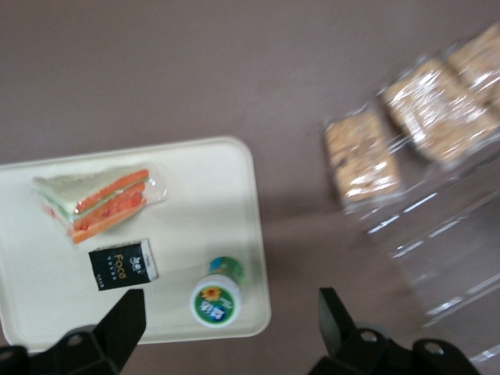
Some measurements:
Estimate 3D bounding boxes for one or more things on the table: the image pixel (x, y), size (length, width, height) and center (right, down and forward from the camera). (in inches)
clear plastic packaging: [87, 205]; [5.2, 2.7, 4.2]; [-7.2, 0.6, 13.9] in
clear plastic packaging: [365, 170]; [4.0, 2.6, 2.4]; [4.9, -1.3, 13.6] in

